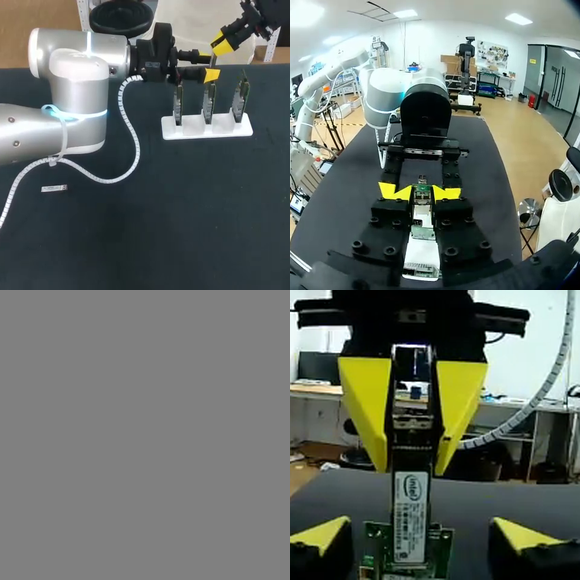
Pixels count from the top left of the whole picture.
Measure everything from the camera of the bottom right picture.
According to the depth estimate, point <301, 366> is 3.0 m from the camera.
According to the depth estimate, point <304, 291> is 2.8 m from the camera.
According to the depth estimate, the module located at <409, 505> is 0.1 m from the camera.
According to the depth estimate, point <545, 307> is 2.7 m from the camera.
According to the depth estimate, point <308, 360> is 3.0 m from the camera.
